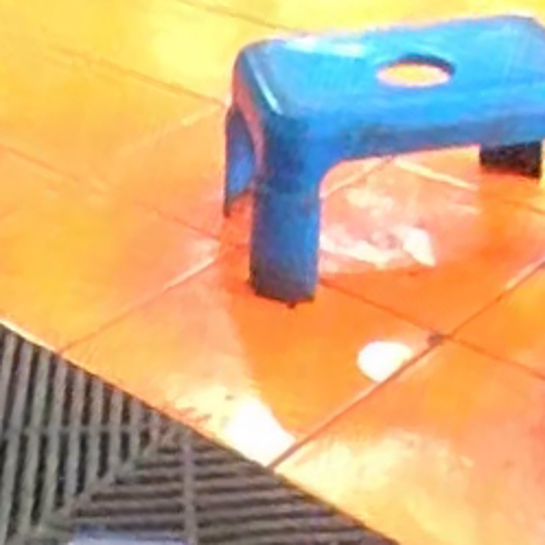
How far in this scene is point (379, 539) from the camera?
28.75 inches

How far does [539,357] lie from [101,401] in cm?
30.1

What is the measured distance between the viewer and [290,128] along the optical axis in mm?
917

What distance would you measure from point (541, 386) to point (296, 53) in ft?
0.98

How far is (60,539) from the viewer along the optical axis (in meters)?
0.73

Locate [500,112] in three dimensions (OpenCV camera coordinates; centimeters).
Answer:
(16.6, -11.6, 94.0)

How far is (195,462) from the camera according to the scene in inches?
30.83

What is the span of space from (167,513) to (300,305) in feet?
0.81

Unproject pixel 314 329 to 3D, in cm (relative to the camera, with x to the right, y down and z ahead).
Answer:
(3.1, 4.3, 93.9)

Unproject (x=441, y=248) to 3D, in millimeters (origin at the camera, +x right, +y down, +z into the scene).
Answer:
(135, -19, 1022)

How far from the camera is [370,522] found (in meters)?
0.74

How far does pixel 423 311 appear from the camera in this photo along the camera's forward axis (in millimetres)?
937

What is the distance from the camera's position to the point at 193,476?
776mm

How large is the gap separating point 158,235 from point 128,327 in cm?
12.1

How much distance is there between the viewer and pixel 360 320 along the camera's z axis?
0.94 meters

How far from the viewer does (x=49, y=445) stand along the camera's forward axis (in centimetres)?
81.1
